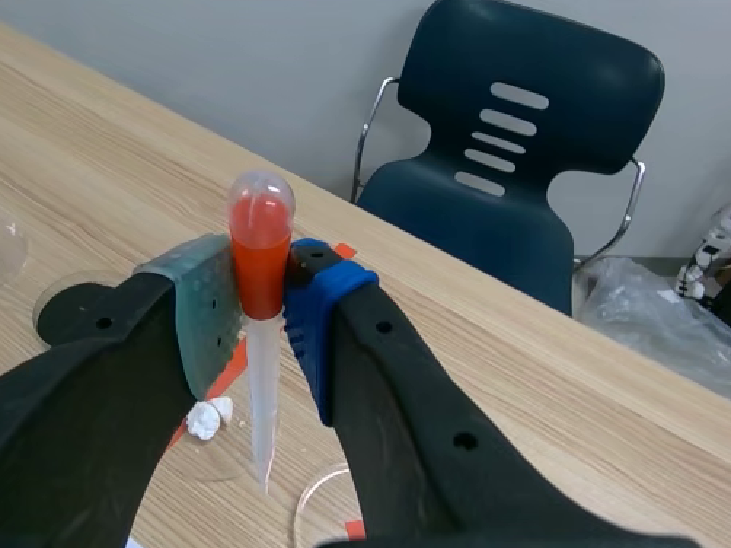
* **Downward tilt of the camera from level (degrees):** 43°
